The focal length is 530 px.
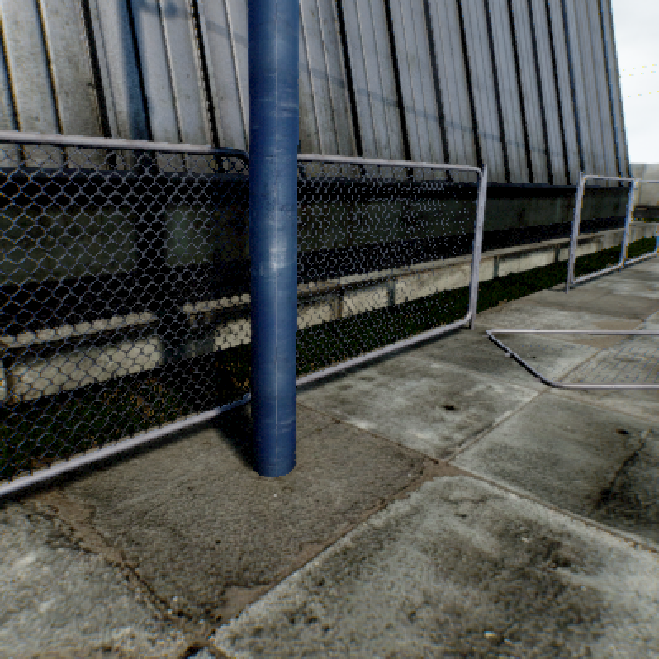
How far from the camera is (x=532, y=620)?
2.53 m

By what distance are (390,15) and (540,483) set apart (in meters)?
8.94

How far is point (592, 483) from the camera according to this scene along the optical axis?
12.0ft

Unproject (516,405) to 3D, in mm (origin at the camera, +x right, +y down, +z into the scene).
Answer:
(1702, 679, 4889)

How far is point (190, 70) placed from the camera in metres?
6.42

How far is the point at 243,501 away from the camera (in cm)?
336

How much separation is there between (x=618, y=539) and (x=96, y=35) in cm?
643

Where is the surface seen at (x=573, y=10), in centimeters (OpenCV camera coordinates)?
(826, -1080, 1733)

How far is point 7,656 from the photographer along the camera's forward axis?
2.27 meters

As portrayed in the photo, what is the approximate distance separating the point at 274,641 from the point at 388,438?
6.65 feet

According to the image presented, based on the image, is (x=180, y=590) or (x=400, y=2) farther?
(x=400, y=2)

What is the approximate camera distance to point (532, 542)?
3.05 meters

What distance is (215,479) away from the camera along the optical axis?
3.58 m

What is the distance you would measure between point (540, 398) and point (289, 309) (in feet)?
9.56

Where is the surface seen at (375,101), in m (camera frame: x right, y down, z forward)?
(0.82, -4.07, 9.17)

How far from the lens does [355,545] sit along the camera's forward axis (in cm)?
299

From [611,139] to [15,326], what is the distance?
2152cm

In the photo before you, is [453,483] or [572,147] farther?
[572,147]

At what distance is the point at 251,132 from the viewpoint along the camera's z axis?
3082 mm

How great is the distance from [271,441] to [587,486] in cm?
213

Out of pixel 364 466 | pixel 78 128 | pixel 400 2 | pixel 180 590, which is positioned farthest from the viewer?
pixel 400 2

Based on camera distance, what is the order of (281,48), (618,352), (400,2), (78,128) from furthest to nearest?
(400,2) → (618,352) → (78,128) → (281,48)
